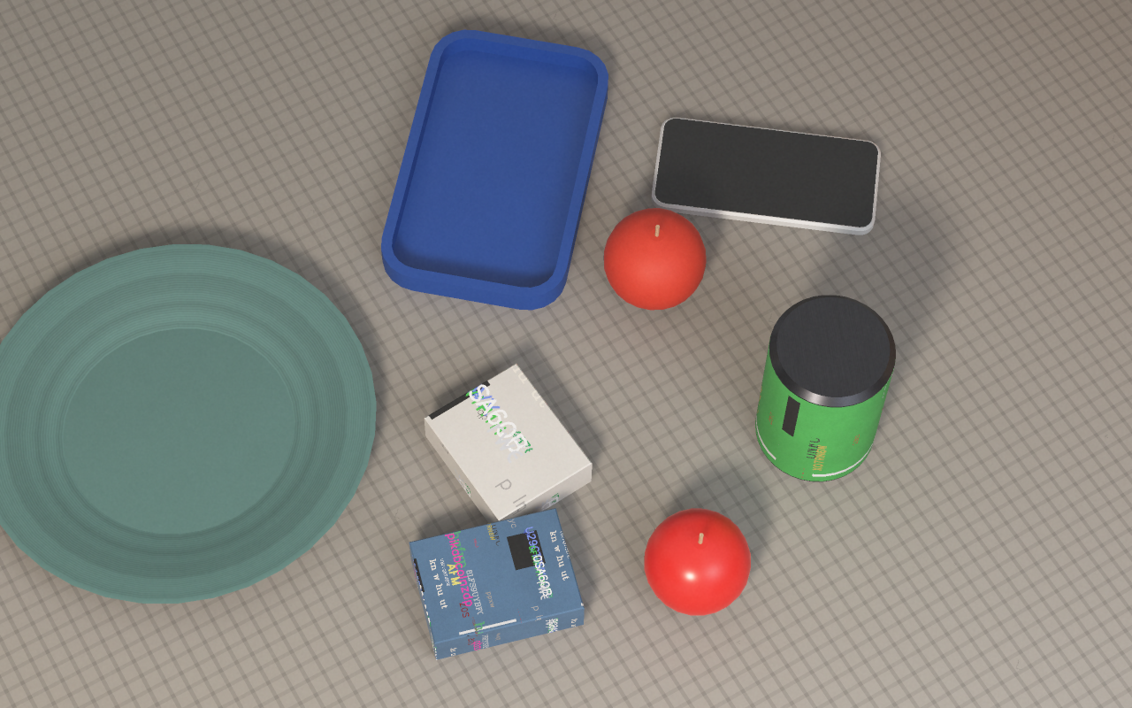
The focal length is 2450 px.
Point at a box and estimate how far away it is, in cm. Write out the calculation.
Position in the image: (496, 583)
Edges: (421, 601), (571, 565)
Size in the image = sqrt((571 - 421)**2 + (601 - 565)**2) = 154 px
Actual size ~ 9.1 cm
Depth = focal length * actual size / size in the image = 2450 * 9.1 / 154 = 144.8 cm
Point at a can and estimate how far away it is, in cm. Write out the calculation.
Position in the image: (824, 387)
Edges: (763, 377), (884, 399)
Size in the image = sqrt((884 - 763)**2 + (399 - 377)**2) = 123 px
Actual size ~ 7.1 cm
Depth = focal length * actual size / size in the image = 2450 * 7.1 / 123 = 141.4 cm
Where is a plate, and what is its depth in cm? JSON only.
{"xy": [179, 423], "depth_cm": 151.7}
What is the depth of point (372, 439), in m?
1.495
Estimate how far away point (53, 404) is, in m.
1.519
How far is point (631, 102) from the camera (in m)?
1.638
